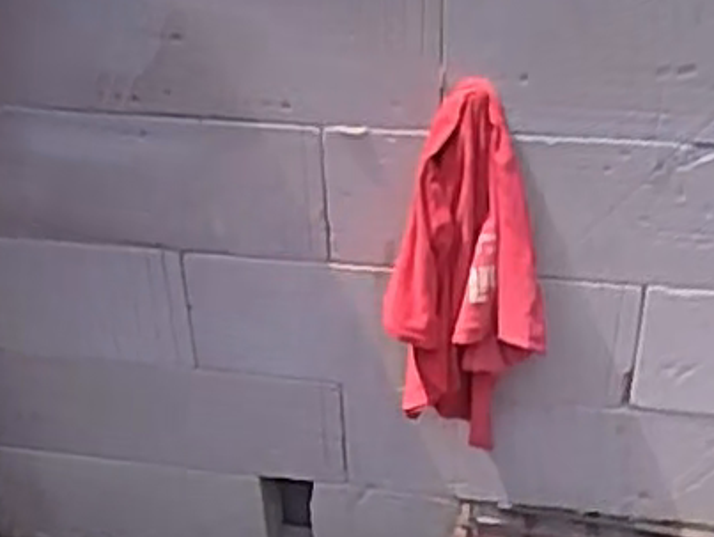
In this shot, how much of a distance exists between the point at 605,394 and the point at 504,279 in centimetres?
28.5

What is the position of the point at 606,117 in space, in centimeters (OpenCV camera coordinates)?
(29.0, -17.5, 134.3)

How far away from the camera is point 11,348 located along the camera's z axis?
1.791 meters

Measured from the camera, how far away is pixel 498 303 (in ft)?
4.645

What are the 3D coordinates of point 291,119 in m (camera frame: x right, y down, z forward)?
(-0.082, -0.185, 1.430)

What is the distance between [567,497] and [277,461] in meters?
0.461

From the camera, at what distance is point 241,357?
1727mm

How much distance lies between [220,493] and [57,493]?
0.300 metres

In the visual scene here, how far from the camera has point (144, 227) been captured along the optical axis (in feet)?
5.269

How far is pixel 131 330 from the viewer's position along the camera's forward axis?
1734 millimetres

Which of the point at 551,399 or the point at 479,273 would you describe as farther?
the point at 551,399

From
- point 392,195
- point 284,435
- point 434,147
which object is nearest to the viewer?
point 434,147

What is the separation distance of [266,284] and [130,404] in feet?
1.272

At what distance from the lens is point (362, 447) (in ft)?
5.842

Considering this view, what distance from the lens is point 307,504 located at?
6.222 ft

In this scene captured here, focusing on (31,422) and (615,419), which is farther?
(31,422)

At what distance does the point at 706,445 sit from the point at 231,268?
0.709m

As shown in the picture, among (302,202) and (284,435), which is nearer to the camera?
(302,202)

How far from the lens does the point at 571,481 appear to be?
171.1 cm

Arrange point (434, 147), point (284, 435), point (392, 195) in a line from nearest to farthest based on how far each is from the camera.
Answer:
point (434, 147) → point (392, 195) → point (284, 435)

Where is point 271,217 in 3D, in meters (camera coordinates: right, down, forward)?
(-0.114, -0.069, 1.537)

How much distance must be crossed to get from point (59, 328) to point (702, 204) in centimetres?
96.2

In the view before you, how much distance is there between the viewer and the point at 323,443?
1.800 meters
